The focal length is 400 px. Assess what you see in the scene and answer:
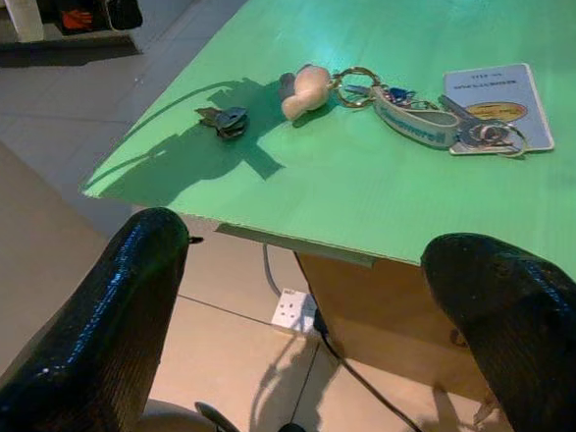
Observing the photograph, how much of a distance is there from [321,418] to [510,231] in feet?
1.97

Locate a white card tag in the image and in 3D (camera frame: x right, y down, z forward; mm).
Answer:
(497, 92), at (128, -75, 242)

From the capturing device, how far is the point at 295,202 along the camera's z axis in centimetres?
22.9

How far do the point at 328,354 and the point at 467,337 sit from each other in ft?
2.22

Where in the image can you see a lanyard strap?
(414,117)

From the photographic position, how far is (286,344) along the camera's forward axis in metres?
0.75

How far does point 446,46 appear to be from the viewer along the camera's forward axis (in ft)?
0.94

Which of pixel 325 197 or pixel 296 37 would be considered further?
pixel 296 37

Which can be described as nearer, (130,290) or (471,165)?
(130,290)

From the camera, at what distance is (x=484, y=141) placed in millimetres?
217

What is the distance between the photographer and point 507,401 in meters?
0.08

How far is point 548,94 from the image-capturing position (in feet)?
0.76

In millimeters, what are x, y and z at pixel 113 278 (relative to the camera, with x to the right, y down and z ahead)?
(-30, 11, 68)

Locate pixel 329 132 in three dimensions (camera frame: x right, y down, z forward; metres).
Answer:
(0.027, -0.055, 0.260)

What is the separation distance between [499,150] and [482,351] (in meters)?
0.16

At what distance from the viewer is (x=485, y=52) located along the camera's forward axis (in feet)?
0.89

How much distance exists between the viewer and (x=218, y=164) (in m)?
0.27

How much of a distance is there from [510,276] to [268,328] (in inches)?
29.12

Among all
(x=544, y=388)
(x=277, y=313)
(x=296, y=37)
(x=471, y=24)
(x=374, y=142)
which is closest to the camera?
(x=544, y=388)
